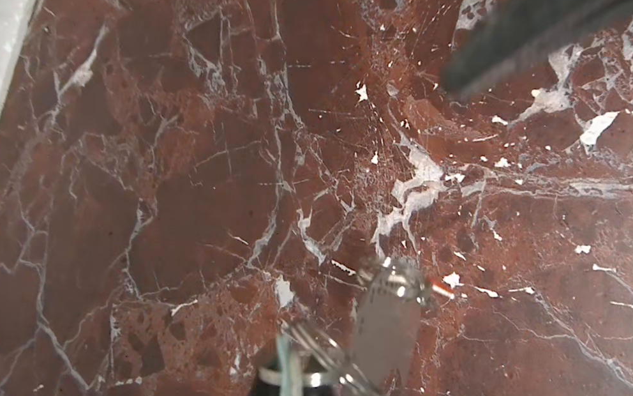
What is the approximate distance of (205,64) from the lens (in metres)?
0.378

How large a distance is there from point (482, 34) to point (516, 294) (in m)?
0.267

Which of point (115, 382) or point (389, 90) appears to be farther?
point (115, 382)

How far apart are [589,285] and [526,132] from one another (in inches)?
3.79

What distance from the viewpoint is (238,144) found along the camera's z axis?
0.363 m

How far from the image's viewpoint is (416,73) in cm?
32.2

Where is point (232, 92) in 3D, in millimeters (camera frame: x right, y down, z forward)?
(-75, -88, 368)

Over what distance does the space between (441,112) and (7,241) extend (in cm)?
43.7

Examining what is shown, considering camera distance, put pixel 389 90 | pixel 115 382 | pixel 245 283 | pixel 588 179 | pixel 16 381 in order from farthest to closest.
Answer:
pixel 16 381 > pixel 115 382 > pixel 245 283 > pixel 389 90 > pixel 588 179

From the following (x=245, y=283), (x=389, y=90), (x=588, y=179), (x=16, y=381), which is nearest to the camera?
(x=588, y=179)

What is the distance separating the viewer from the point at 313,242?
33.9 cm

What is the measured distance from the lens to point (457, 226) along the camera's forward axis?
31.0 cm

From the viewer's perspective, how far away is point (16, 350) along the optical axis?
42.0cm

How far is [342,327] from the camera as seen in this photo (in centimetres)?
33.0

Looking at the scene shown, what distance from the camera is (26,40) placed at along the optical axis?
448 millimetres

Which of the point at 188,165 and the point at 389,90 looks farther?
the point at 188,165

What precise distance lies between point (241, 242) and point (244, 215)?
0.020 m

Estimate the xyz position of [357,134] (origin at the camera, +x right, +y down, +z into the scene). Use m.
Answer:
(0.031, -0.048, 0.334)

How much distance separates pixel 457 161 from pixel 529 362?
0.126 metres

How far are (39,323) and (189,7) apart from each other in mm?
314

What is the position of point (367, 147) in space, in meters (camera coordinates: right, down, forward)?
(0.039, -0.038, 0.330)

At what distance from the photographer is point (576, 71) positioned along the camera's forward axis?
29.2 cm

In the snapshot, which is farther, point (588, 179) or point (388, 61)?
point (388, 61)
